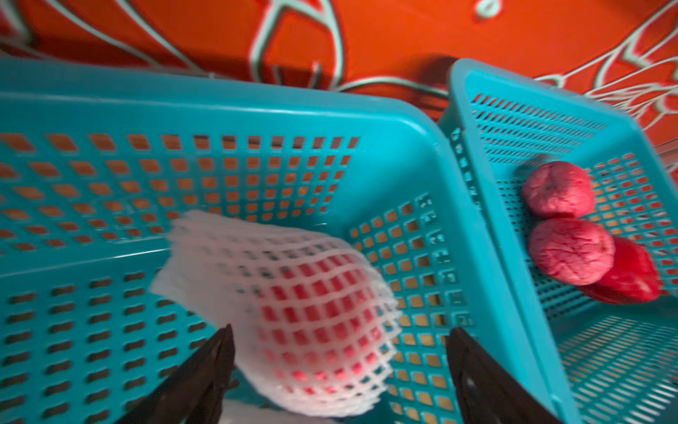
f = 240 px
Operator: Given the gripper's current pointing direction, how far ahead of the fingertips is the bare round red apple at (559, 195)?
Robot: 7.8 in forward.
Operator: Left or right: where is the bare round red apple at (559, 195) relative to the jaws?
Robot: My answer: right.
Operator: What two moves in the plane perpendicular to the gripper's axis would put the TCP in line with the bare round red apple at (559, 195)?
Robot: Move the gripper 10.3 in right and 1.2 in down.
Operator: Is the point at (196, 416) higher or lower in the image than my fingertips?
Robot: In the image, the point at (196, 416) appears lower than the fingertips.
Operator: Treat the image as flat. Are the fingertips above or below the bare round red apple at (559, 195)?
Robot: In the image, the fingertips are below the bare round red apple at (559, 195).
